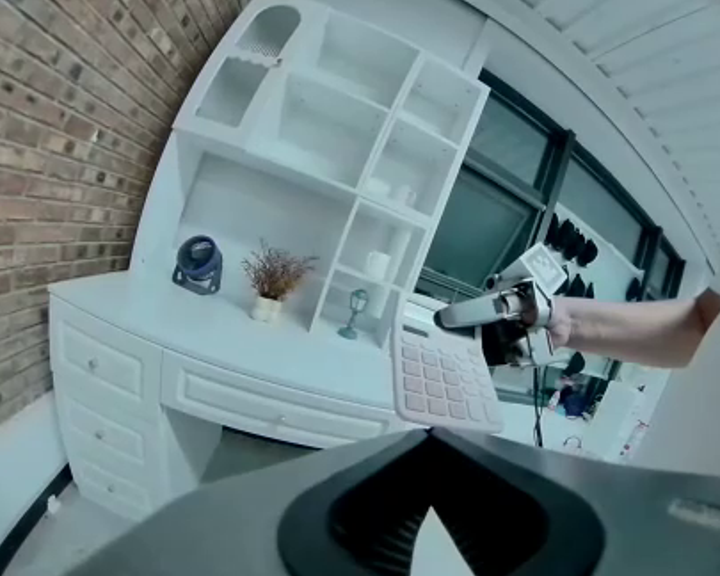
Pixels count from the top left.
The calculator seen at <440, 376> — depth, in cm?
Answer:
24
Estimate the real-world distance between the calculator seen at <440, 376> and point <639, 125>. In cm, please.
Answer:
263
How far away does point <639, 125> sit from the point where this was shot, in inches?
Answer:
47
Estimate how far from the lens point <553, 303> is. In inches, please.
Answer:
11
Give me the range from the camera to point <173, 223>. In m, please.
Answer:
1.05
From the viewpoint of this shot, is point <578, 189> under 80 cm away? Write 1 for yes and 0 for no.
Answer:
0
